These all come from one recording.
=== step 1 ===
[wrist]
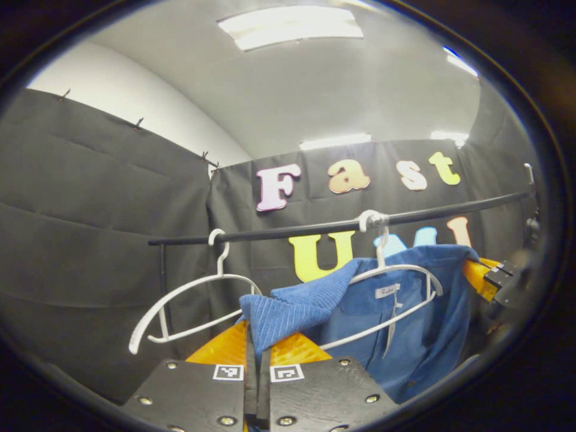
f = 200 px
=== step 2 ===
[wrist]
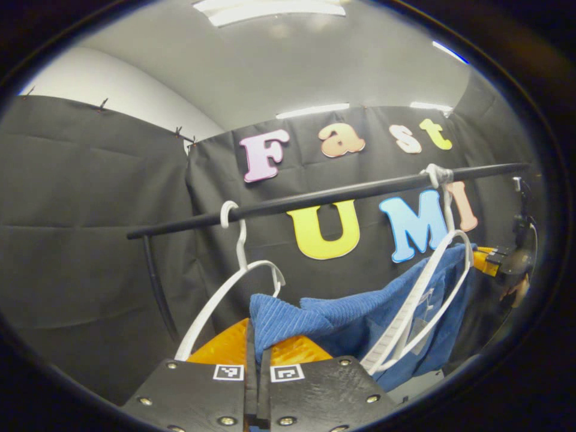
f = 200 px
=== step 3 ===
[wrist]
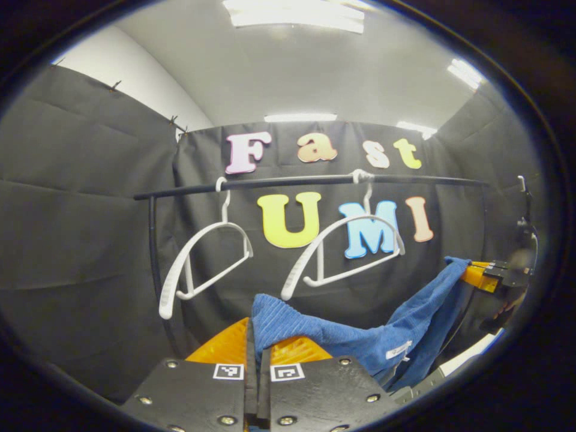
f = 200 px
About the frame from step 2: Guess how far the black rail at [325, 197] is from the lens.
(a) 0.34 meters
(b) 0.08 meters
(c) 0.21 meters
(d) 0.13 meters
(c)
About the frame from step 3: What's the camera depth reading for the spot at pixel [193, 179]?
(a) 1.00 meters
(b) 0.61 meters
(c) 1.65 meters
(a)
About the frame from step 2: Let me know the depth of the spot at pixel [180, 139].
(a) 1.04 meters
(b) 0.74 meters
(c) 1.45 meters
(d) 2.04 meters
(a)
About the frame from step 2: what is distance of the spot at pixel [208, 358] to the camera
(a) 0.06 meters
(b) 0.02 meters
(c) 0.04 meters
(a)
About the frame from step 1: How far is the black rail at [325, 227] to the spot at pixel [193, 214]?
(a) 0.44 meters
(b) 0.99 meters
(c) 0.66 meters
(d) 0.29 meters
(b)
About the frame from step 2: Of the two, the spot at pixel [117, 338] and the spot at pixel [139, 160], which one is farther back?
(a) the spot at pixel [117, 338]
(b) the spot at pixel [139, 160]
(b)
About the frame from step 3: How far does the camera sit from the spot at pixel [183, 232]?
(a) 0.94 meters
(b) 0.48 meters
(a)
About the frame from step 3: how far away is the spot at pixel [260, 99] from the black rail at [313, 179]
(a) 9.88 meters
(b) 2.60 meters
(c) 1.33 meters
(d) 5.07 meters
(b)
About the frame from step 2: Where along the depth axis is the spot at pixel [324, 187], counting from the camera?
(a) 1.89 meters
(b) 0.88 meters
(b)
